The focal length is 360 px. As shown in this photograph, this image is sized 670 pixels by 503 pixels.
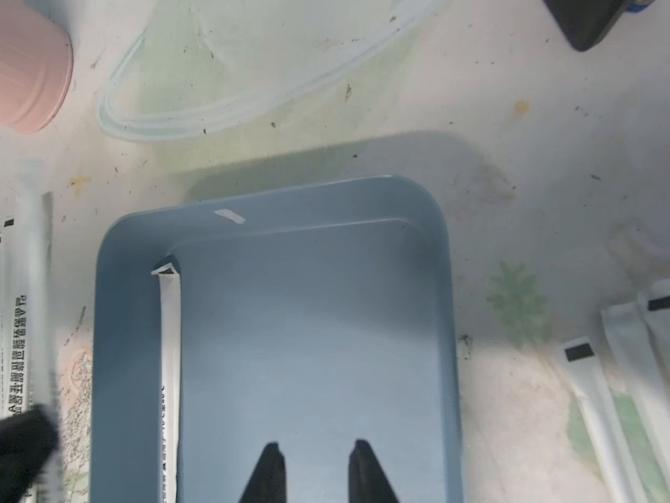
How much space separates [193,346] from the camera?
21.3cm

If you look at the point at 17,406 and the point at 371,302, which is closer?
the point at 371,302

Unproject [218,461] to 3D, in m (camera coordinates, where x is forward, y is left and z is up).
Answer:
(0.201, 0.067, -0.111)

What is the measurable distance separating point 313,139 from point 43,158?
0.795 ft

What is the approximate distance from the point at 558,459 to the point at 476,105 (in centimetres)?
14.9

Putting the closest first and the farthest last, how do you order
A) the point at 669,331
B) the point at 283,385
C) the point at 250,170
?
the point at 669,331 → the point at 283,385 → the point at 250,170

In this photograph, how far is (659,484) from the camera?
0.15 meters

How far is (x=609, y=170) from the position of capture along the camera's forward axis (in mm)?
162

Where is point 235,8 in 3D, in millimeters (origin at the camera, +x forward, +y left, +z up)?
(231, 65, 148)

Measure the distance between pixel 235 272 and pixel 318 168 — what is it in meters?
0.07

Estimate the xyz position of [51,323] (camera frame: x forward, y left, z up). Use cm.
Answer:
(25.9, 21.8, -5.1)

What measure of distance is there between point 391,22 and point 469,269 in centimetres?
12.9

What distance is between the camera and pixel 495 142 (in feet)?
0.58

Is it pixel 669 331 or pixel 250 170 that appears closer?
pixel 669 331

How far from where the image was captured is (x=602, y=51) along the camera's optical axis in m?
0.17

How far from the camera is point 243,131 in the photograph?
221 millimetres

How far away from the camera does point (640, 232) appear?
6.18 inches

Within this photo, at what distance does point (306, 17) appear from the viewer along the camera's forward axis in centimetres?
21.4

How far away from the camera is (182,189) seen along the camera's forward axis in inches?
9.13

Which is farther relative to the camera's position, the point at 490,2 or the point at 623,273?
the point at 490,2

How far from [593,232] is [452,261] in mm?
57

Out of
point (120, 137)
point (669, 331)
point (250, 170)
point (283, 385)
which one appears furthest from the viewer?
point (120, 137)

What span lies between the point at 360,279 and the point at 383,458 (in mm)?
81
